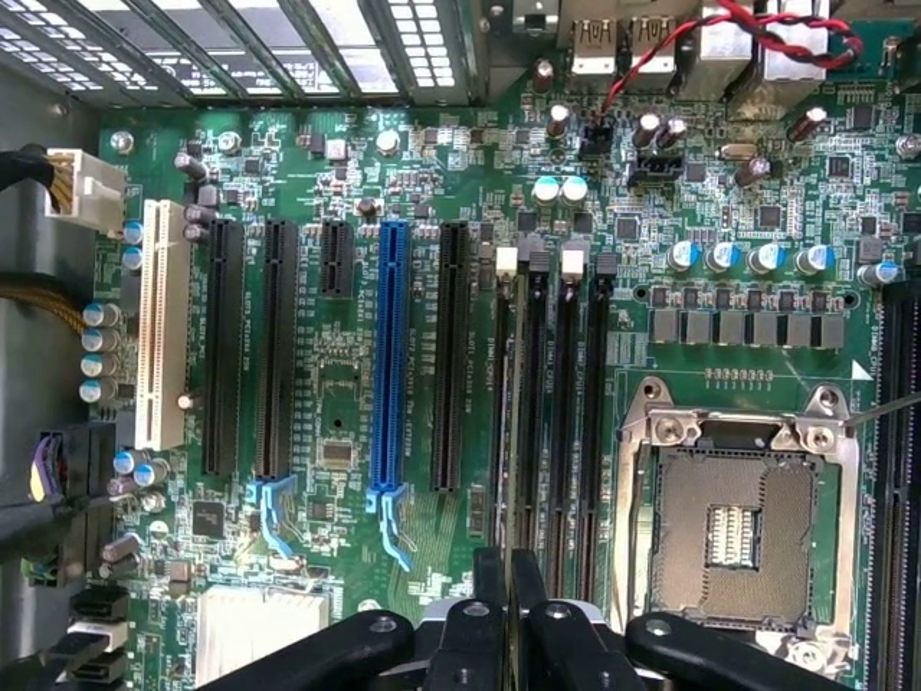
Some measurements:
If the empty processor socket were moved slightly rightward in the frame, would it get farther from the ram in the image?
yes
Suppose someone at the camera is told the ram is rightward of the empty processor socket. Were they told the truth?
no
